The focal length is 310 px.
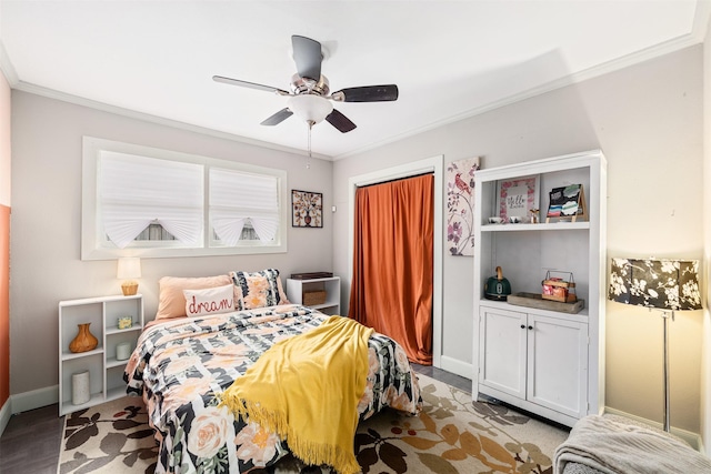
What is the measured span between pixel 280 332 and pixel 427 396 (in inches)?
55.3

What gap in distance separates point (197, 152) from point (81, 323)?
1.98 meters

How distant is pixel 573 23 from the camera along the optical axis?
1850 mm

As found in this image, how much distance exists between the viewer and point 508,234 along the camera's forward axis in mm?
2822

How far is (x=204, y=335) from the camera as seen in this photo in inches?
99.8

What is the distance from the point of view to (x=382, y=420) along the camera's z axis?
7.75 feet

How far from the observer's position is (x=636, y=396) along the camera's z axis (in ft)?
7.17

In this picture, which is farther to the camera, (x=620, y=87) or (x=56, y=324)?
(x=56, y=324)

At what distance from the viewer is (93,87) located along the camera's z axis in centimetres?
259

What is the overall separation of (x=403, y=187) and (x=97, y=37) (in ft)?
9.65

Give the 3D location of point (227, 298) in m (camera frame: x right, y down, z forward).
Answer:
(-1.31, 0.62, 3.20)

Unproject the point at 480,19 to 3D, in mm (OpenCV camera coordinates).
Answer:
(723, -1259, 1809)

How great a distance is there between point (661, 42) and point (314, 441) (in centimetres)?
326

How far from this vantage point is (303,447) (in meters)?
1.67

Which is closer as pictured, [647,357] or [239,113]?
[647,357]

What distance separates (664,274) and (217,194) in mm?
3929

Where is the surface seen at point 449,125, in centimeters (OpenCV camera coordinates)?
(98, -116, 326)

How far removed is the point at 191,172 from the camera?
3.48 meters

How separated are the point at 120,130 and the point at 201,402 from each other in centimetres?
280

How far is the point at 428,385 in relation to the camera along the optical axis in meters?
2.96

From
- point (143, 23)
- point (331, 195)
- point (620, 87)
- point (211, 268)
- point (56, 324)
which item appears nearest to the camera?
point (143, 23)

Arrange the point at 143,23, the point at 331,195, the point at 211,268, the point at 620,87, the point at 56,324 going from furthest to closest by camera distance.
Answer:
1. the point at 331,195
2. the point at 211,268
3. the point at 56,324
4. the point at 620,87
5. the point at 143,23
